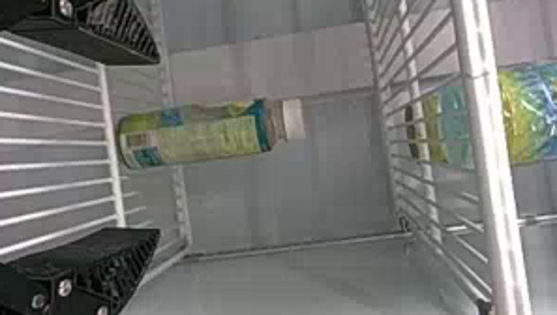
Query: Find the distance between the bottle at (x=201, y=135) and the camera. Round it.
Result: 38 centimetres.
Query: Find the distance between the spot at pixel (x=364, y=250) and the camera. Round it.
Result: 45 centimetres.
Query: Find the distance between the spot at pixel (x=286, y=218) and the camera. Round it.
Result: 54 centimetres.
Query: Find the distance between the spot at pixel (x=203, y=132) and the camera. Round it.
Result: 38 centimetres.
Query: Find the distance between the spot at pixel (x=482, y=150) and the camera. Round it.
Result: 19 centimetres.
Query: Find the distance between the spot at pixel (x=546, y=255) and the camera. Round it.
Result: 35 centimetres.
